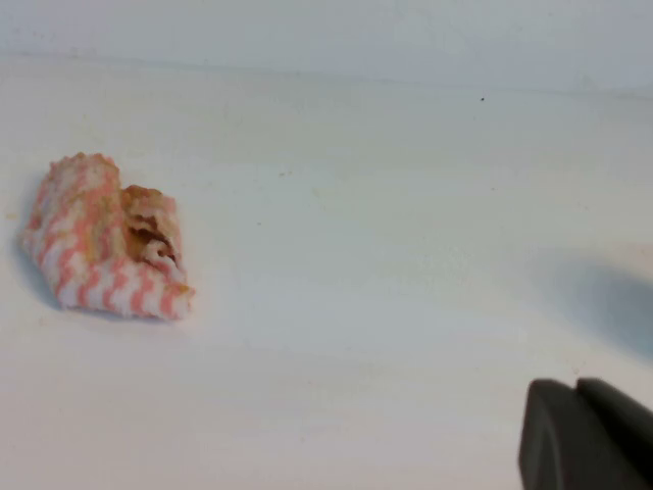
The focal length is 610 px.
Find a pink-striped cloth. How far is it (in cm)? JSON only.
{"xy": [103, 246], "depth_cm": 32.9}
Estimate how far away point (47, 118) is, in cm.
45.9
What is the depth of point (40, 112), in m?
0.464
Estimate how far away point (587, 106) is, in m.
0.570
